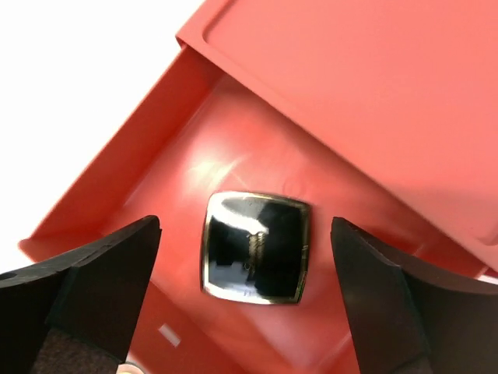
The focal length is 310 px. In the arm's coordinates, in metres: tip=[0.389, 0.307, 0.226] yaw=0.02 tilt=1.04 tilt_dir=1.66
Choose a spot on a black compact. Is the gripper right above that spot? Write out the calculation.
Black compact: at (257, 233)
Where the gripper would land: (254, 226)
Offset right in the image ~ 0.002 m
Offset up in the image ~ -0.004 m
Image right, in the arm's axes = (cos(yaw), sin(yaw)) = (cos(0.02), sin(0.02)) = (1.000, 0.020)
Image up, in the arm's axes = (-sin(yaw), cos(yaw)) = (-0.020, 1.000)
Move = offset right * image right + offset up * image up = 0.002 * (1.000, 0.020) + (-0.004) * (-0.020, 1.000) = (0.002, -0.004) m
New position = tip + move = (0.389, 0.307) + (0.002, -0.004) = (0.391, 0.303) m
Length of the move = sqrt(0.002**2 + (-0.004)**2) = 0.004 m
Lined up (within 0.02 m)? 0.004 < 0.02, so yes
